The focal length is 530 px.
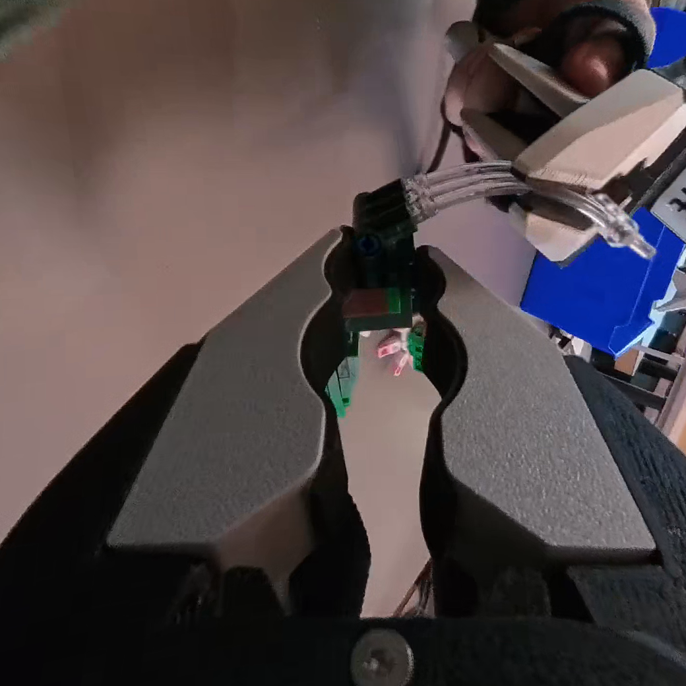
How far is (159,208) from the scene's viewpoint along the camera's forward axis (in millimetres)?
187

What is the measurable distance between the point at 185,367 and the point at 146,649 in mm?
48

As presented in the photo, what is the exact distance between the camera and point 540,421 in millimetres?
80

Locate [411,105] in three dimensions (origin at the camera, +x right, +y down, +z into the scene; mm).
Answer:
(37, -128, 267)

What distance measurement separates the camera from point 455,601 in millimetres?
558

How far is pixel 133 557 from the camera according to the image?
68 mm

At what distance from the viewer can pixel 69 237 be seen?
16.9cm

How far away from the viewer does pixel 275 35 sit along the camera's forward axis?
0.191 meters

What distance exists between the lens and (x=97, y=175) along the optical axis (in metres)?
0.167

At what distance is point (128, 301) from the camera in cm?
19.3

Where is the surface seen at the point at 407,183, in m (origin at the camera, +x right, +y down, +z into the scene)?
(0.017, -0.041, 0.129)

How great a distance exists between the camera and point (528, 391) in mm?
85

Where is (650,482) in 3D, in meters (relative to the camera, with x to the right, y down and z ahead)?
(0.042, 0.018, 0.070)
